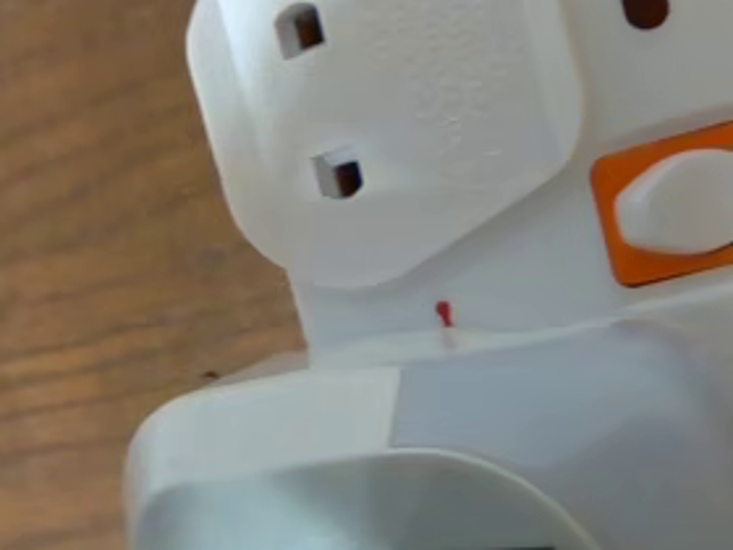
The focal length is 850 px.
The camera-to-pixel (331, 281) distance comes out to 11 cm.
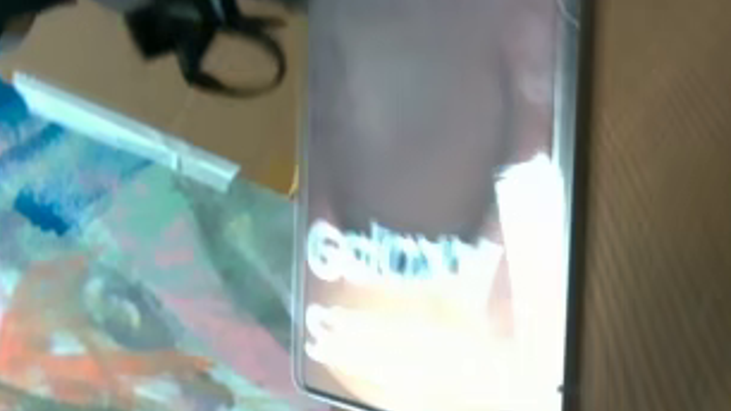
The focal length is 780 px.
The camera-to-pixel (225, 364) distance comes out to 104 cm.
